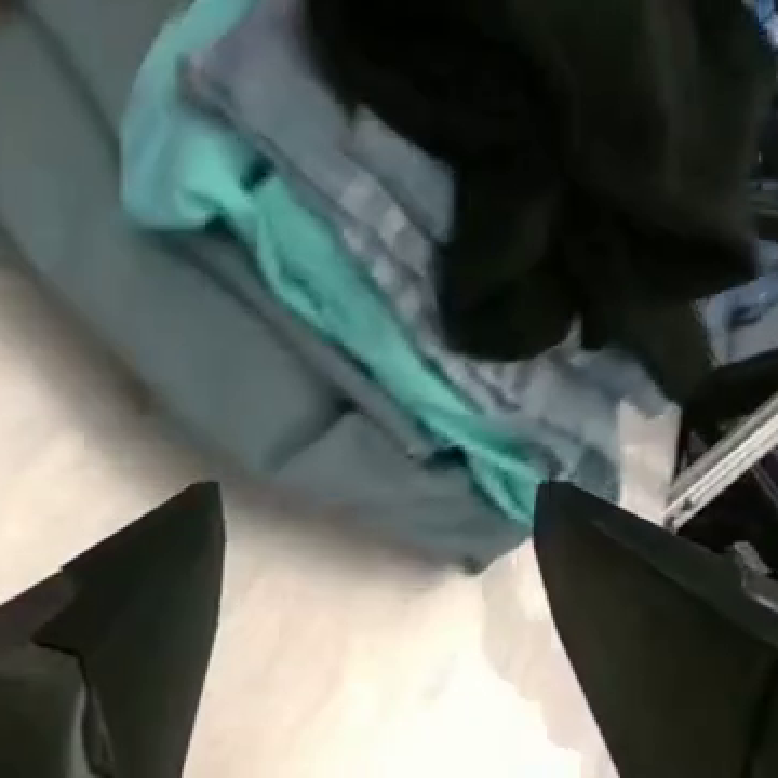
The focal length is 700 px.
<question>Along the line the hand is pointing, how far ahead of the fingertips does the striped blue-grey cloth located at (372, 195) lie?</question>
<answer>I'd say 142 millimeters.</answer>
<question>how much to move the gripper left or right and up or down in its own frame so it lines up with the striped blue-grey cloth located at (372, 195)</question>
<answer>It's 8 millimeters to the right and 39 millimeters up.</answer>
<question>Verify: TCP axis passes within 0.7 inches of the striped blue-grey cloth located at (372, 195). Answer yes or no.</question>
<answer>no</answer>
